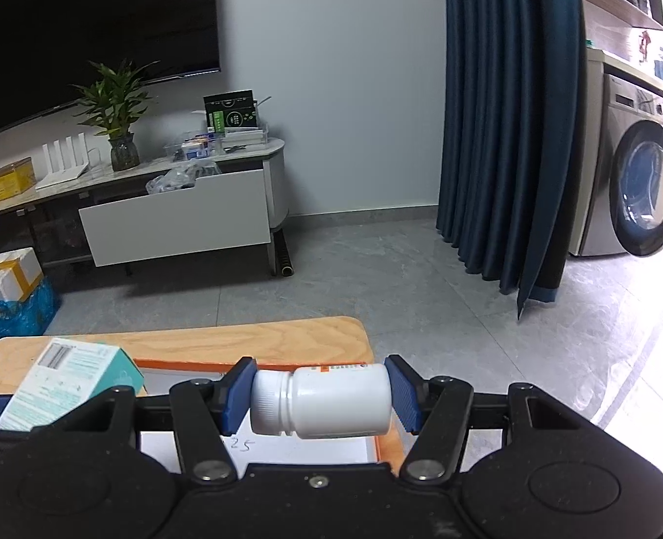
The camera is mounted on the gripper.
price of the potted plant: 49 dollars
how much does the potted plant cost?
49 dollars
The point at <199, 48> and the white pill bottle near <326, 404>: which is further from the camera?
point at <199, 48>
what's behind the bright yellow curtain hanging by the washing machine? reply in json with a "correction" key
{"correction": "the curtain is dark blue, not bright yellow"}
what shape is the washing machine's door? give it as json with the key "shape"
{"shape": "round"}
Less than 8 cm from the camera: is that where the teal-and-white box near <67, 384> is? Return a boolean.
false
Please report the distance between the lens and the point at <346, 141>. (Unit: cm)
146.5
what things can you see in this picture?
there's a bottle held in a gripper, a small box on a wooden table, a tv, a plant, a white router, a cabinet, a curtain and a washing machine.
